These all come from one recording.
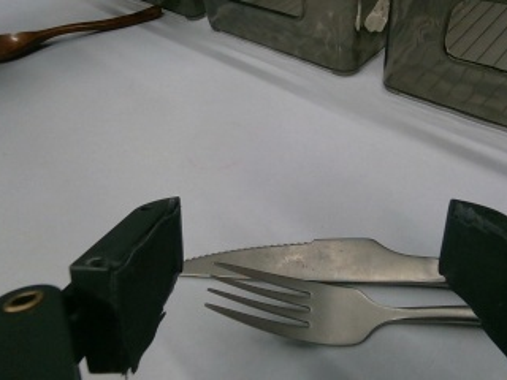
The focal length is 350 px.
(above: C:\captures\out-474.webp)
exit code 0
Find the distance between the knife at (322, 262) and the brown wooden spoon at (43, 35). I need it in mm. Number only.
338
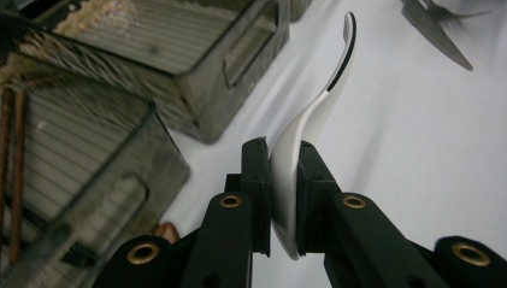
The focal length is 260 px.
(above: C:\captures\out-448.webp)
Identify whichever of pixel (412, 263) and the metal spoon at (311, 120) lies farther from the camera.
metal spoon at (311, 120)
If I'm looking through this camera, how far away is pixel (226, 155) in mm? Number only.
207
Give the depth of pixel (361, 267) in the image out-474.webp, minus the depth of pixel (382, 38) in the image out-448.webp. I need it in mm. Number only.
-120
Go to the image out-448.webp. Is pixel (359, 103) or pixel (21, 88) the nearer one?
pixel (359, 103)
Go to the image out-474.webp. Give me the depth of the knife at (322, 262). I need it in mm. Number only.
144
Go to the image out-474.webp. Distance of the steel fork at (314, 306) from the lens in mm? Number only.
132
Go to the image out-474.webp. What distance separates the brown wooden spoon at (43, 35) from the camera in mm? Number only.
330
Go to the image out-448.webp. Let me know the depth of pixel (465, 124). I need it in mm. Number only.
201
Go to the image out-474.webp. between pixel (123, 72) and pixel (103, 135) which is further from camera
pixel (123, 72)
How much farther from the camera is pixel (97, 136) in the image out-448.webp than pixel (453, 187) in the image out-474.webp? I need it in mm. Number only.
75
